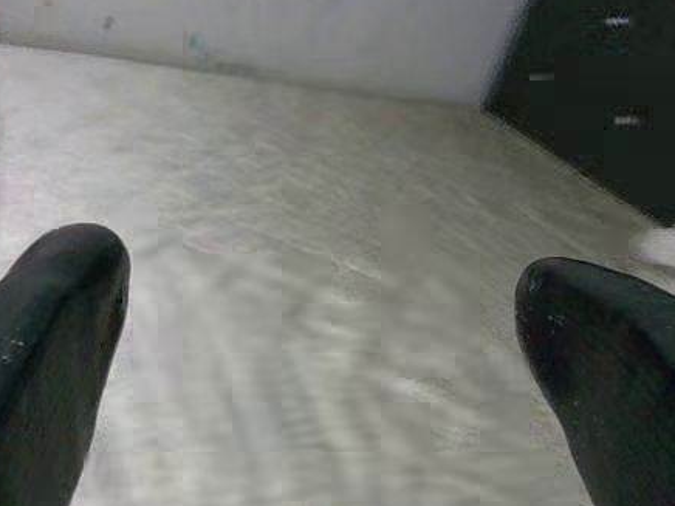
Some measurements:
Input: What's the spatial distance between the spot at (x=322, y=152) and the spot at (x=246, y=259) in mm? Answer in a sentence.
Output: The actual distance between the spot at (x=322, y=152) and the spot at (x=246, y=259) is close to 428 millimeters.
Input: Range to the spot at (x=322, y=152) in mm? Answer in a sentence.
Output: Seen from the camera, the spot at (x=322, y=152) lies at a depth of 1153 millimeters.
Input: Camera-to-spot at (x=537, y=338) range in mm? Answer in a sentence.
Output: Along the camera's viewing axis, the spot at (x=537, y=338) is 101 millimeters out.
